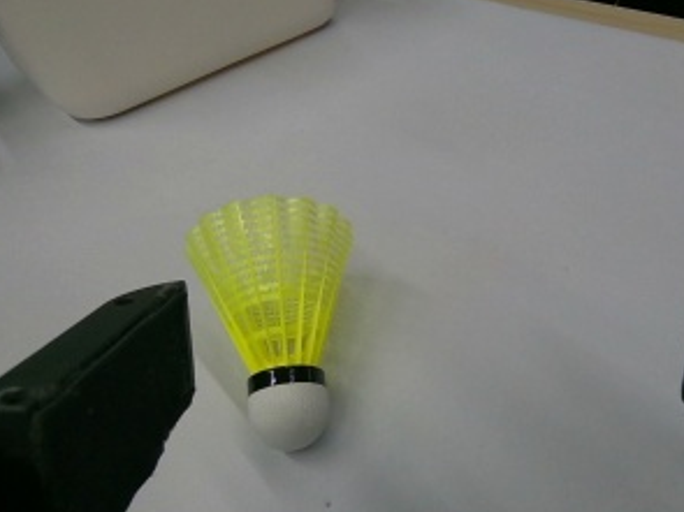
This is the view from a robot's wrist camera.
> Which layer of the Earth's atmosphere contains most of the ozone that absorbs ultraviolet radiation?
The stratosphere contains most of the Earth's atmospheric ozone.
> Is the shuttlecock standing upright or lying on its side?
The shuttlecock is lying on its side.
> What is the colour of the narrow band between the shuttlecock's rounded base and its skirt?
Black
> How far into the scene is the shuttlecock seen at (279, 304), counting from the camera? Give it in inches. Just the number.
6.9
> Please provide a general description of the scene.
A yellow shuttlecock with a white base and a dark band rests on a pale, plain surface. A dark gripper finger is visible at the lower left, and part of a pale object with a rounded corner appears at the upper left.
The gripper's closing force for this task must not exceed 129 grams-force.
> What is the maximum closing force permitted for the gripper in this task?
129 grams-force
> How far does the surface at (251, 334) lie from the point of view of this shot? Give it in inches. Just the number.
6.9
